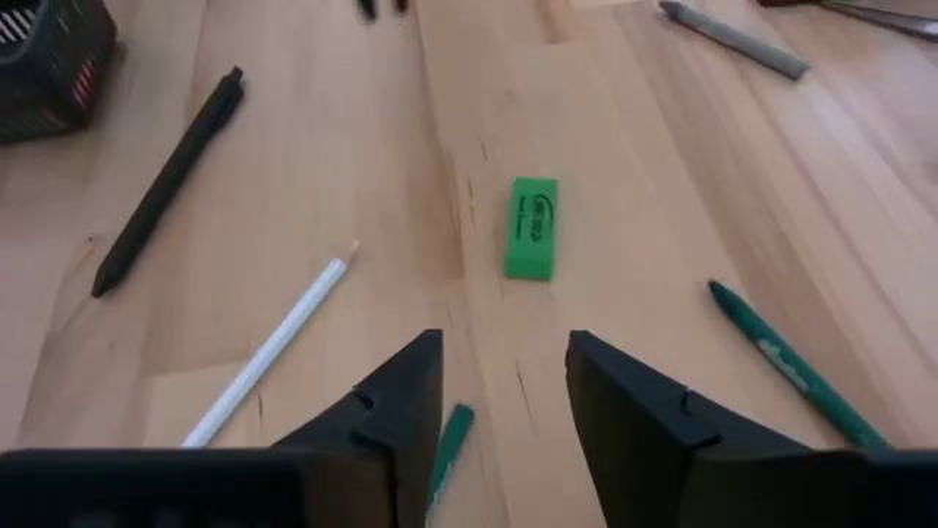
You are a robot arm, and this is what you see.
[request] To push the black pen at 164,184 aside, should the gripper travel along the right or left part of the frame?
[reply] left
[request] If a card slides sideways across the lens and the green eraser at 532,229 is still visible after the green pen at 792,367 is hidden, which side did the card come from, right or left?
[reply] right
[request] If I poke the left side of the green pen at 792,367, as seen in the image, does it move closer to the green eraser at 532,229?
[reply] no
